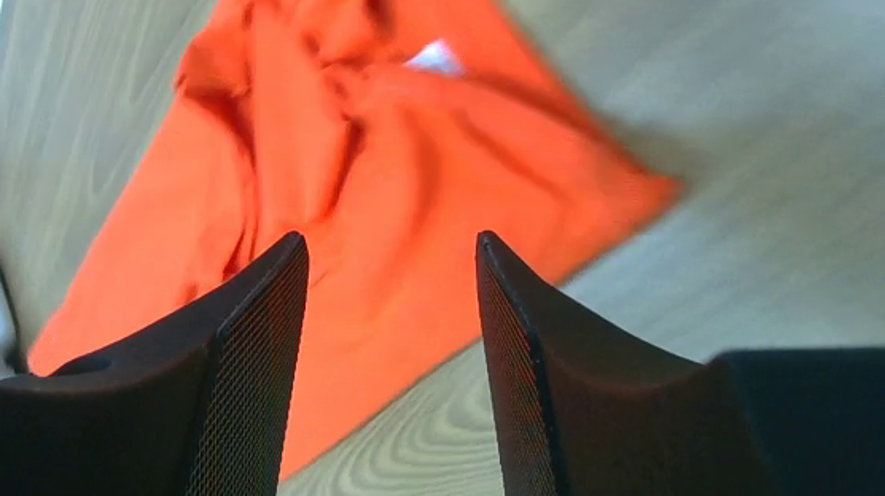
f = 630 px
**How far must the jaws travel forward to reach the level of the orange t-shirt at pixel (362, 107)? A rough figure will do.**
8 cm

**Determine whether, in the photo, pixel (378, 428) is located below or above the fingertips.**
Below

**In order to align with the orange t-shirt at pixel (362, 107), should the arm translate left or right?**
Left

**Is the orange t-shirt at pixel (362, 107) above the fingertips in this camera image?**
Yes

